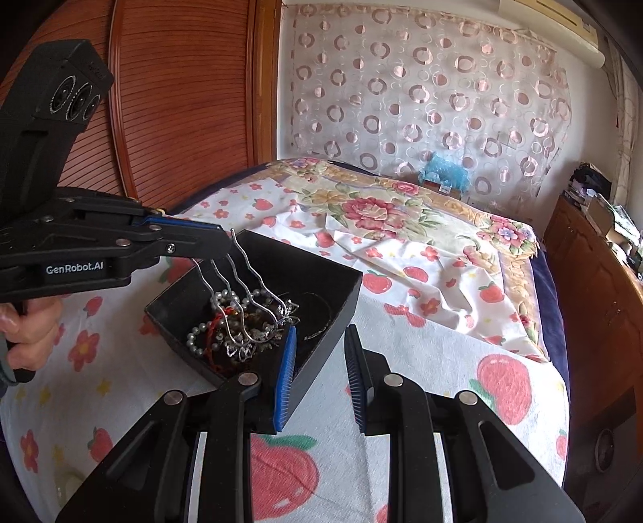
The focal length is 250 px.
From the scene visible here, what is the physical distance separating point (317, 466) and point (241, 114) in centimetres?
133.1

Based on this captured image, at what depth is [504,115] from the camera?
1110mm

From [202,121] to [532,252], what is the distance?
61.28 inches

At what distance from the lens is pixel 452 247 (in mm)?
824

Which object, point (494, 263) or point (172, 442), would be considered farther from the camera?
point (494, 263)

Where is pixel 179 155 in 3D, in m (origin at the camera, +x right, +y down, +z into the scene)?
(-0.579, -0.473, 0.817)

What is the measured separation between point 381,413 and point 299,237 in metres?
0.678

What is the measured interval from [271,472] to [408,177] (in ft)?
6.634

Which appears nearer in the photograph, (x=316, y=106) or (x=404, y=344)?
(x=404, y=344)

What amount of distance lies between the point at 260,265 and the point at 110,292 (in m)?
0.214

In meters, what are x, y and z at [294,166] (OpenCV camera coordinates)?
(-0.139, -0.554, 1.227)

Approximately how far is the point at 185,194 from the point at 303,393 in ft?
3.421

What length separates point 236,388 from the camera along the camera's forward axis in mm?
71

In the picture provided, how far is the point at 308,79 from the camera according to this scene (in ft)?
5.264

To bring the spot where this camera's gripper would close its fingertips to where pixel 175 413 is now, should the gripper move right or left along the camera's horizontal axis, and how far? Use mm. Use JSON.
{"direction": "left", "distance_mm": 45}

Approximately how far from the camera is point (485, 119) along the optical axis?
1217mm

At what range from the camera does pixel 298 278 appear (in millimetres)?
226

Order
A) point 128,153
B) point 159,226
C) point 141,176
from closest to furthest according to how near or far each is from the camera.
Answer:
point 159,226 < point 128,153 < point 141,176

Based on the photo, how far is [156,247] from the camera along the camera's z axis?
9.8 centimetres

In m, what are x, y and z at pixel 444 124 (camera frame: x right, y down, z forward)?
(0.906, -1.073, 1.409)

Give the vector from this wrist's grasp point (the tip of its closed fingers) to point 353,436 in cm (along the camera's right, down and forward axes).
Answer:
(2.2, 8.2, 1.9)

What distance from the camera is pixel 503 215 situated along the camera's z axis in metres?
1.486

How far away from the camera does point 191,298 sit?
19.5 cm

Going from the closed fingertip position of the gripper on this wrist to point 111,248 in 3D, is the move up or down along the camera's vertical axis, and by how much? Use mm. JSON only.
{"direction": "up", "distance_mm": 45}

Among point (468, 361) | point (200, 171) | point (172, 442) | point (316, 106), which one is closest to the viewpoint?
point (172, 442)

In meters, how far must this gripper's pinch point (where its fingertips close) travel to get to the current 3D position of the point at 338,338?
0.073
